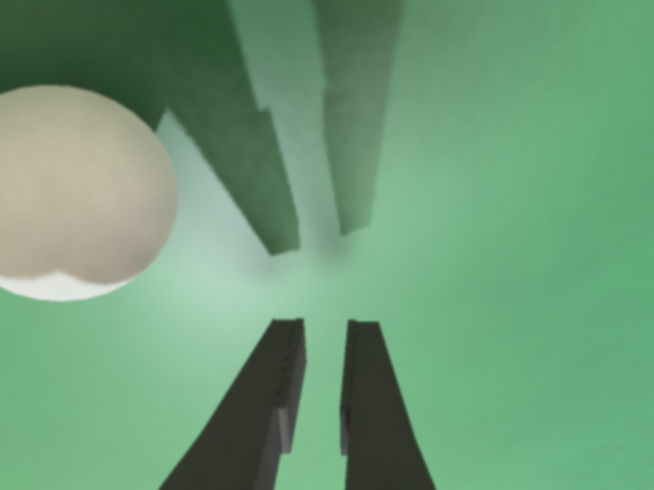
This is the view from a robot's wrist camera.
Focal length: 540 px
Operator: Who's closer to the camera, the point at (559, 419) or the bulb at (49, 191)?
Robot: The bulb at (49, 191)
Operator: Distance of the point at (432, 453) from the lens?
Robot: Approx. 9.0in
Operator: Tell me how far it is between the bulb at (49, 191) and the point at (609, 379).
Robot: Approx. 8.3in
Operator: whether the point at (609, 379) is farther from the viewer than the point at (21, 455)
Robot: Yes
